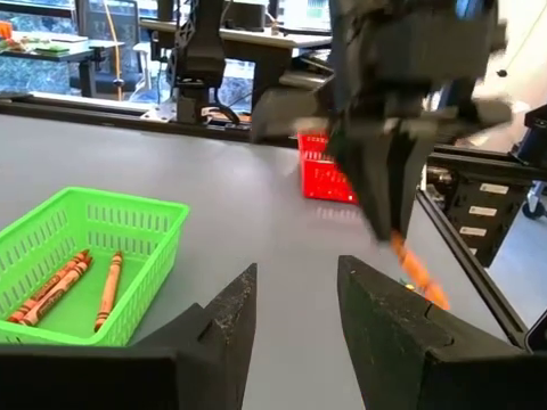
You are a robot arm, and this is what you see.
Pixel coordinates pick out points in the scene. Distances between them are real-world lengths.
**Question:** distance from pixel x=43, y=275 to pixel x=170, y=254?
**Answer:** around 9.8cm

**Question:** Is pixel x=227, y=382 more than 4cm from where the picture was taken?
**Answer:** yep

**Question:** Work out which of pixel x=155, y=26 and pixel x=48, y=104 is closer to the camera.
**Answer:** pixel x=48, y=104

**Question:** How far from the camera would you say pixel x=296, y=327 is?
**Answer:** around 28.2cm

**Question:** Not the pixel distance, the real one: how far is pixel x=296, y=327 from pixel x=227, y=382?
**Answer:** around 23.0cm

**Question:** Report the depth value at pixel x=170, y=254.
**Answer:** around 28.7cm

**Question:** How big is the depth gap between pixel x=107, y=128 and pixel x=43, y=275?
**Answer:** around 34.0cm

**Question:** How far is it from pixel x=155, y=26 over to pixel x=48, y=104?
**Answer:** around 44.9cm

